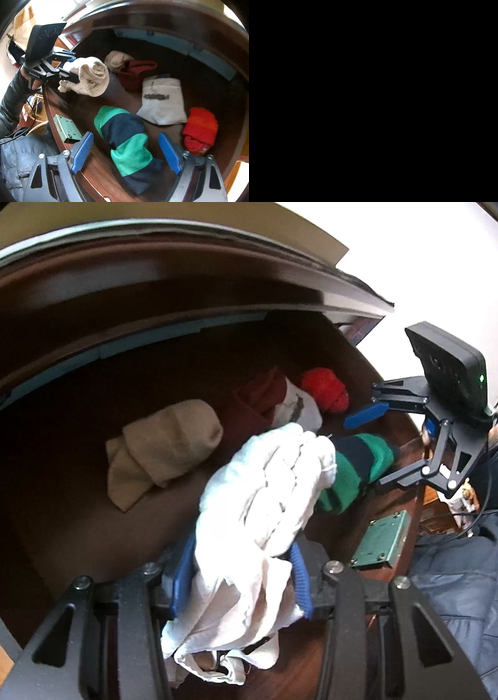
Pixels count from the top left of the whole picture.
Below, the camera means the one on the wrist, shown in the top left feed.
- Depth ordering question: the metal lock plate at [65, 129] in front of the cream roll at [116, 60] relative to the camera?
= Yes.
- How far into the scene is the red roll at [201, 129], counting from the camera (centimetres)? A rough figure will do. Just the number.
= 10
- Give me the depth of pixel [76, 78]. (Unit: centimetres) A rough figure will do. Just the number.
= 14
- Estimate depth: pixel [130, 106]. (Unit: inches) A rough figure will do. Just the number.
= 7
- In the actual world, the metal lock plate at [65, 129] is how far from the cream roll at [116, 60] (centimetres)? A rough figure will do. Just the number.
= 15
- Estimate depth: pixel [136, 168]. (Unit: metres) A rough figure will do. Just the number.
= 0.09
